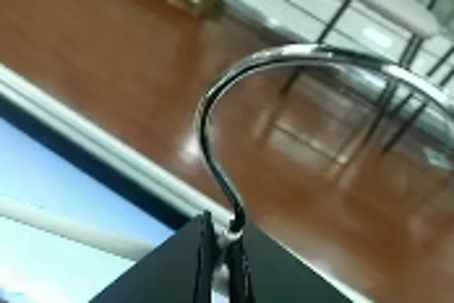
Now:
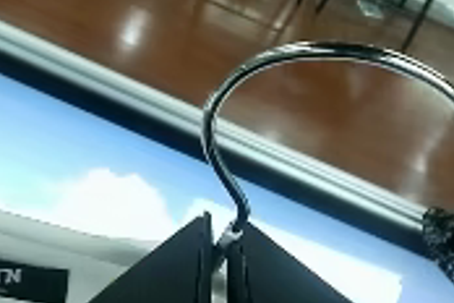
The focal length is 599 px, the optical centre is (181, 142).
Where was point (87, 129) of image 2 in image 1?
[155, 236]
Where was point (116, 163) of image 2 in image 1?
hidden
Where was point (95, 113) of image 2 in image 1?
[164, 221]
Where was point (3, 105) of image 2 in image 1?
[81, 200]
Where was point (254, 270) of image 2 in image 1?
on the gripper
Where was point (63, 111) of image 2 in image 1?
[135, 214]
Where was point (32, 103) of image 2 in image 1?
[107, 202]
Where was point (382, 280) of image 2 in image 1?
out of view
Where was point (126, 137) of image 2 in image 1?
hidden
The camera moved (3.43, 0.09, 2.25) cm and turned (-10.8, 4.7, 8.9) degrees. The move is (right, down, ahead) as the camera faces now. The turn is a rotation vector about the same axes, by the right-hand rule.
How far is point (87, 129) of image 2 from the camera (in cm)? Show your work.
Same point in image 1: (155, 236)
Lens distortion: small
Without the rotation = (155, 236) rotated by (10.8, -4.7, -8.9) degrees = (112, 130)
Parallax in x = 112 - 87 = 25 px
Pixels from centre = 112 - 181 = -69 px
Depth = (focal length * move right - pixels from centre * move ahead) / parallax = (599 * 3.43 - (-69) * 2.25) / 25 = (2054.57 - (-155.25)) / 25 = 2209.82 / 25 = 88.4 cm
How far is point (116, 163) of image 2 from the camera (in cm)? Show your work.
Same point in image 1: hidden, so can't triangulate
Depth by eye ≈ 86.0 cm
